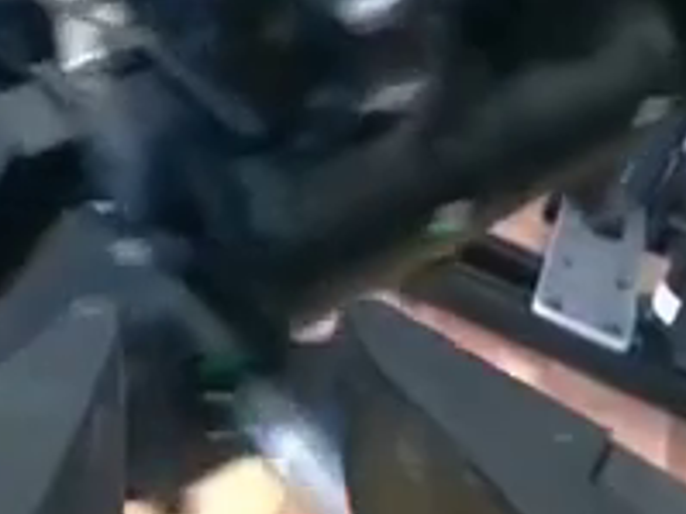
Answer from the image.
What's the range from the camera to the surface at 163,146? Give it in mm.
about 180mm
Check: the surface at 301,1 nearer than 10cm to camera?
nope
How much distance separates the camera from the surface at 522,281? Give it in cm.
about 63.5cm
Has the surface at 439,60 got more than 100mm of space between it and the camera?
yep
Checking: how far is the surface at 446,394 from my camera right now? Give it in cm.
about 8.7cm
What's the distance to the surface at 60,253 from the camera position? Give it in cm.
about 18.2cm
